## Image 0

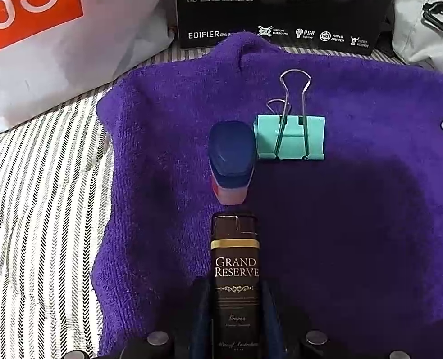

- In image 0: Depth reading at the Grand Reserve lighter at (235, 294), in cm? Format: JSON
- {"value_cm": 11.0}
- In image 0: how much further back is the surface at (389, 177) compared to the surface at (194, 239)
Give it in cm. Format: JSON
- {"value_cm": 2.4}
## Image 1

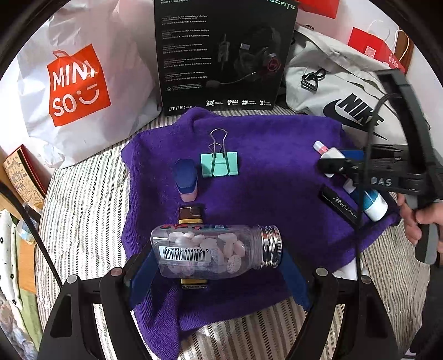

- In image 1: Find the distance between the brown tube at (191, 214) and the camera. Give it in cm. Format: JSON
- {"value_cm": 15.8}
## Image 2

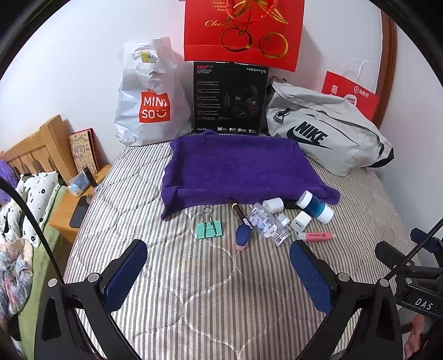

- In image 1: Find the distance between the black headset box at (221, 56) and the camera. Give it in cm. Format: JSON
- {"value_cm": 18.9}
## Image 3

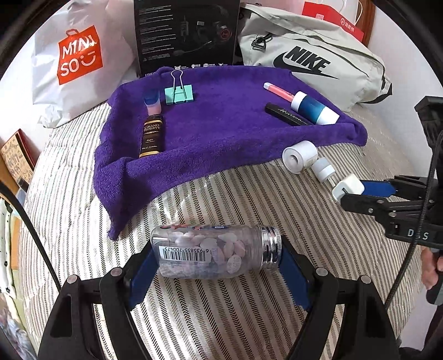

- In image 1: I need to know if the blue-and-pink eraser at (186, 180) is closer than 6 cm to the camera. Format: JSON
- {"value": false}
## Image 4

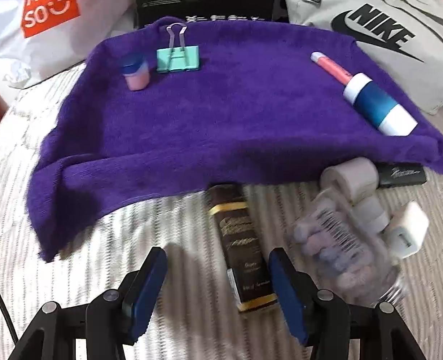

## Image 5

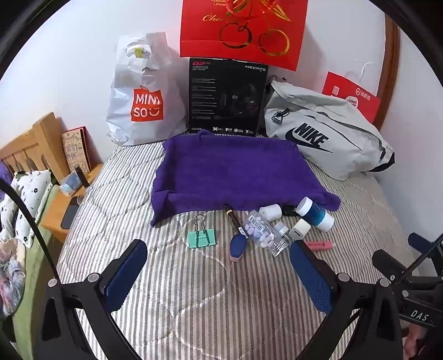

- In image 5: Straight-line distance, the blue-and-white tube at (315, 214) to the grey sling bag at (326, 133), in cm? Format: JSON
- {"value_cm": 23.7}
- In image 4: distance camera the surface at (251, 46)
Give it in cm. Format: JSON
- {"value_cm": 23.6}
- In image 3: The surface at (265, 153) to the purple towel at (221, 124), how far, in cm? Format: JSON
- {"value_cm": 7.2}
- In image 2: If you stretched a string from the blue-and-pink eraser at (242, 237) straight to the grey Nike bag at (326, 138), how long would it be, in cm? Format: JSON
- {"value_cm": 35.5}
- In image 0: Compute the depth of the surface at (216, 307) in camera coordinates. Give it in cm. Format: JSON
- {"value_cm": 10.7}
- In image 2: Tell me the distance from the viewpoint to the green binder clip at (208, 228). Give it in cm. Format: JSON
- {"value_cm": 27.6}
